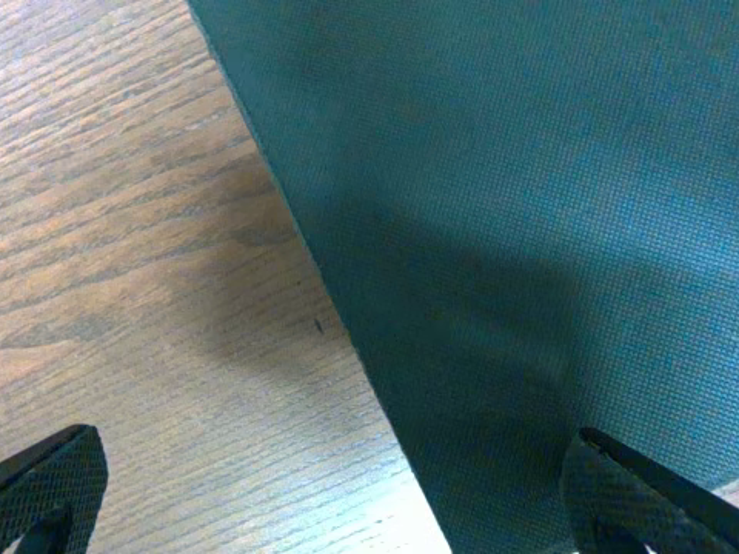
> Where along the depth axis is pixel (x=93, y=57), counting from the camera? (Unit: cm)
21.5 centimetres
> In three-dimensional space, how far apart are pixel (x=324, y=151) and pixel (x=665, y=265)? (Unit: cm)
7.4 centimetres
> Estimate how far from the lens pixel (x=150, y=353) is. (Unit: cm)
19.6 centimetres
